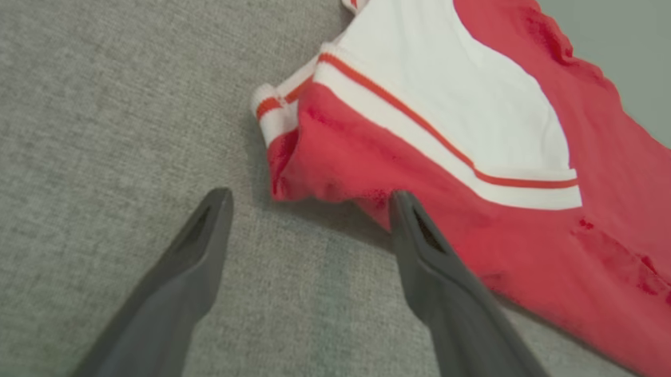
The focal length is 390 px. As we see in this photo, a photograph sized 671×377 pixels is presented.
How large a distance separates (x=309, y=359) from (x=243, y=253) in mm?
35

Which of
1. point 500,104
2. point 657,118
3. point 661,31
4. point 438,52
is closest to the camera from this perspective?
point 438,52

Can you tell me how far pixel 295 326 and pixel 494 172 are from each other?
0.339 feet

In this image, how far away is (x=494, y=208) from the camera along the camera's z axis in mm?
152

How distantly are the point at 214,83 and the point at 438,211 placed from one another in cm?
8.5

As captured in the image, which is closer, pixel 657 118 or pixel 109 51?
pixel 109 51

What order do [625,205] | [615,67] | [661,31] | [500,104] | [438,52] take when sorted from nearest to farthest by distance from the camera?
[438,52], [500,104], [625,205], [661,31], [615,67]

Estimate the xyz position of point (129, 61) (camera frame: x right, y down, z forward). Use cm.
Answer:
(-5.9, -3.6, 10.6)

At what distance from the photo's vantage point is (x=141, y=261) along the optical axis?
0.092 metres

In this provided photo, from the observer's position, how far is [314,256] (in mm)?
120

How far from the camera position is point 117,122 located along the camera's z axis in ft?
0.323

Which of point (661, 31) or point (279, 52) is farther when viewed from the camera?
point (661, 31)

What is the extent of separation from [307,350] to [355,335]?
17 mm

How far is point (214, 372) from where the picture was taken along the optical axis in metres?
0.094

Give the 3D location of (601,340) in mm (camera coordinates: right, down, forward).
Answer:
(123, 71, 190)

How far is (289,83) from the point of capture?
11.7cm

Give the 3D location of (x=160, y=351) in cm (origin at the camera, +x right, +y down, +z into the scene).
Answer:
(-3.0, 2.8, 6.5)

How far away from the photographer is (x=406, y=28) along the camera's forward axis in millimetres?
156

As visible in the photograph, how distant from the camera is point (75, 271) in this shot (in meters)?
0.083

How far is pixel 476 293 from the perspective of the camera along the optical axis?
0.076m

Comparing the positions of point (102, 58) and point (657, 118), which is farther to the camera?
point (657, 118)

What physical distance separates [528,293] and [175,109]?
0.151 m
